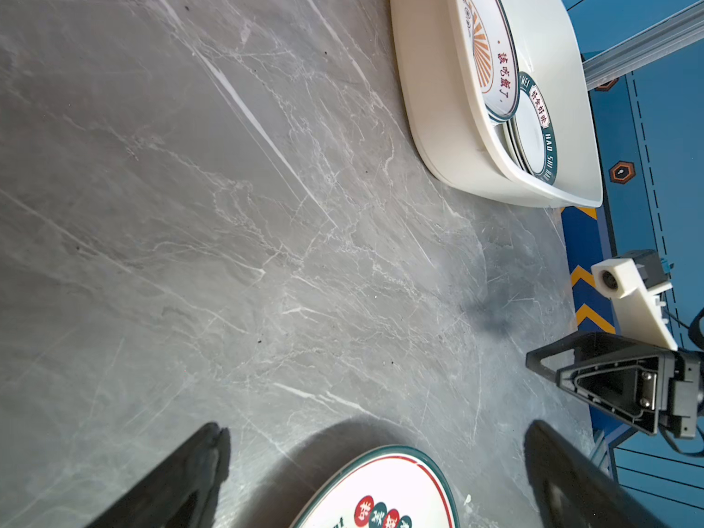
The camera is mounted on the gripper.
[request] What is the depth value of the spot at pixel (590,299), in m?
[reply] About 0.662 meters
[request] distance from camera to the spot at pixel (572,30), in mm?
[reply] About 551 millimeters
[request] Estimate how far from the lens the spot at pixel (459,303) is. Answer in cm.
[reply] About 34.2 centimeters
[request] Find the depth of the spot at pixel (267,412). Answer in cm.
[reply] About 19.6 centimeters
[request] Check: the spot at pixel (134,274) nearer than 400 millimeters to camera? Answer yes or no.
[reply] Yes
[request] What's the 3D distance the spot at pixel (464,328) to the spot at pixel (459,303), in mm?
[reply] About 27 millimeters
